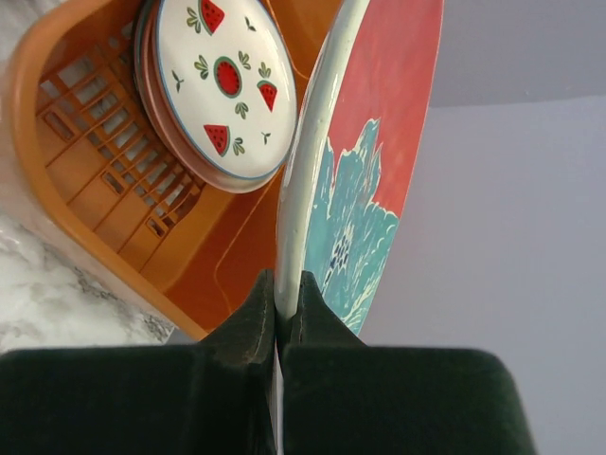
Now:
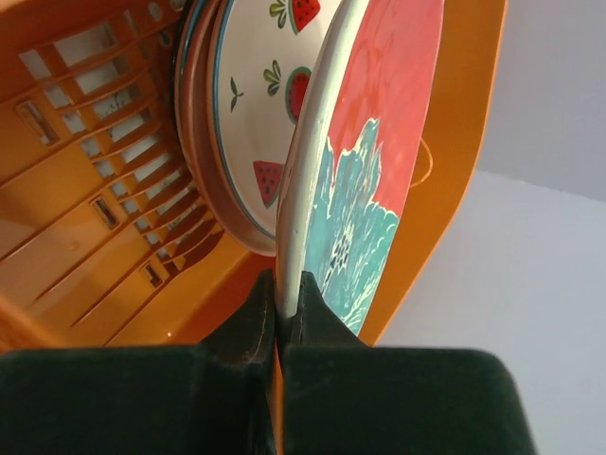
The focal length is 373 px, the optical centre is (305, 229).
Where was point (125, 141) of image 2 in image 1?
[114, 132]
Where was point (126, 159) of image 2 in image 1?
[118, 145]
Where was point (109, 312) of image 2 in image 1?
[131, 255]
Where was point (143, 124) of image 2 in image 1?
[124, 119]
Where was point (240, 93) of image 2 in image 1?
[181, 80]
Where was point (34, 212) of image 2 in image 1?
[68, 185]
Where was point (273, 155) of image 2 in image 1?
[217, 120]
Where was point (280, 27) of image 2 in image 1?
[198, 32]
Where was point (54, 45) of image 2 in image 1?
[58, 75]
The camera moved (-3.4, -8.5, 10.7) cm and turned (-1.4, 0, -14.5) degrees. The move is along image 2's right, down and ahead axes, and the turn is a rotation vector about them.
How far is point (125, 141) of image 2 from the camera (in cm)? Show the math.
Same point in image 1: (114, 132)
Lens distortion: small
With the camera's turn undone = (114, 132) rotated by (1.4, 0, 14.5) degrees = (144, 77)
Parallax in y = 77 - 141 = -64 px
Pixels from centre = 77 - 229 = -152 px
Depth = (focal length * move down - pixels from centre * move ahead) / parallax = (373 * (-8.5) - (-152) * 10.7) / (-64) = (-3170.5 - (-1626.4)) / (-64) = -1544.1 / (-64) = 24.1 cm
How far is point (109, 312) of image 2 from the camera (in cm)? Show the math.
Same point in image 1: (131, 255)
Lens distortion: small
With the camera's turn undone = (131, 255) rotated by (1.4, 0, 14.5) degrees = (131, 202)
Parallax in y = 202 - 312 = -110 px
Pixels from centre = 202 - 229 = -27 px
Depth = (focal length * move down - pixels from centre * move ahead) / parallax = (373 * (-8.5) - (-27) * 10.7) / (-110) = (-3170.5 - (-288.9)) / (-110) = -2881.6 / (-110) = 26.2 cm
